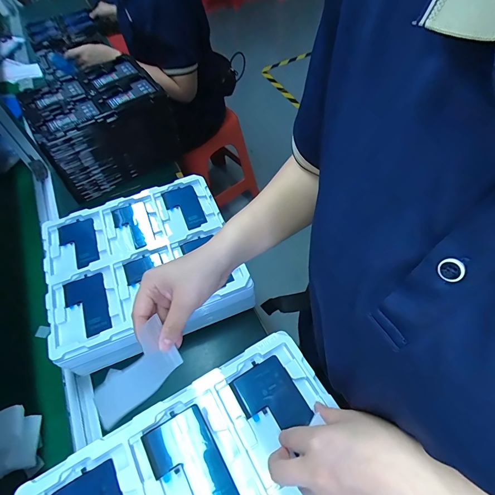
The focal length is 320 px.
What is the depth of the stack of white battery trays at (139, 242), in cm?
60.1
